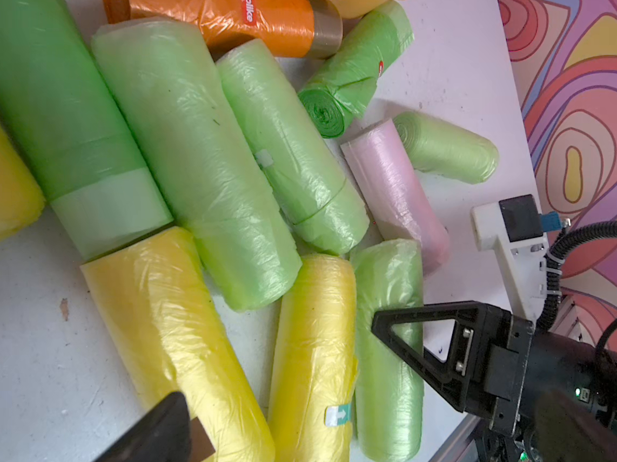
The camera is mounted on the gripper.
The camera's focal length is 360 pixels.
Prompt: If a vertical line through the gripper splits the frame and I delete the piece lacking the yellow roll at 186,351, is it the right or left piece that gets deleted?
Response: Right.

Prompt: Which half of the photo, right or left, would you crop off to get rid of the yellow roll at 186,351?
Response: Left.

